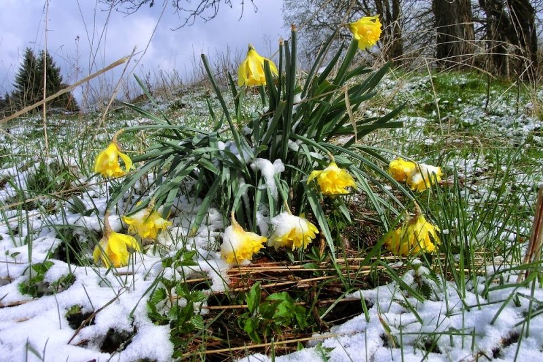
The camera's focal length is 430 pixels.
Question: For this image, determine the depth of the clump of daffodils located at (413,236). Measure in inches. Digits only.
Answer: 22.5

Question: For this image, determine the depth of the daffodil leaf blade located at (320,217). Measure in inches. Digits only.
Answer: 24.4

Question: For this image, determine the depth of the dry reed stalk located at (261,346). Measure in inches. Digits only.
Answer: 19.3

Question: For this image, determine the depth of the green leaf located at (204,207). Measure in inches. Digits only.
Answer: 25.1

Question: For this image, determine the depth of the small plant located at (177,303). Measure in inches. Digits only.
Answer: 19.6

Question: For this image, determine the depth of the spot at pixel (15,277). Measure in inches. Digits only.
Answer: 22.4

